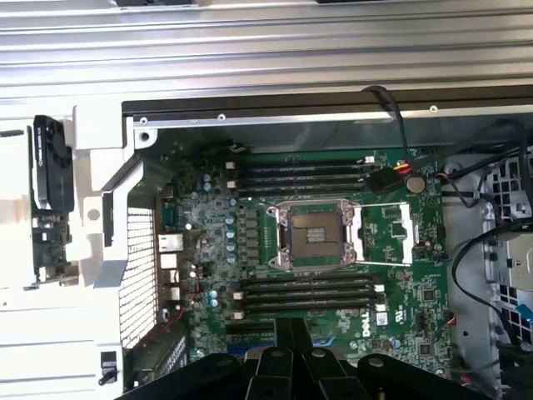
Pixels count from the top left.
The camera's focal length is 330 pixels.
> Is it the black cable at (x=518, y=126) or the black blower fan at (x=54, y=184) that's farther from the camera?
the black blower fan
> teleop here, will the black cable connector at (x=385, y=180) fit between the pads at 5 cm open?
yes
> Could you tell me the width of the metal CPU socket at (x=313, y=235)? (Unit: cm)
The metal CPU socket at (x=313, y=235): about 8.6 cm.
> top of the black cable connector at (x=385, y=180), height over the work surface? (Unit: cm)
Its top is 15.5 cm up.
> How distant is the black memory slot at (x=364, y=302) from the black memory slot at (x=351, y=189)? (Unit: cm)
Somewhere around 12.3 cm.
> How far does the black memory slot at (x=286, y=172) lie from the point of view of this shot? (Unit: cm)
The camera is 36.0 cm from the black memory slot at (x=286, y=172).
